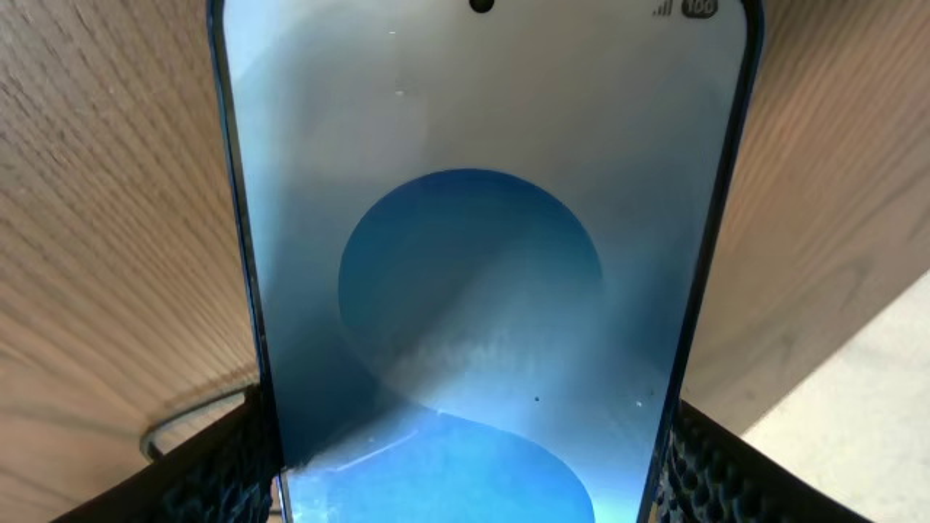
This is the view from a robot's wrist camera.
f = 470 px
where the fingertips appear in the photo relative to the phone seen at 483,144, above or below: below
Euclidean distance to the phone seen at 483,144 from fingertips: 5.7 centimeters
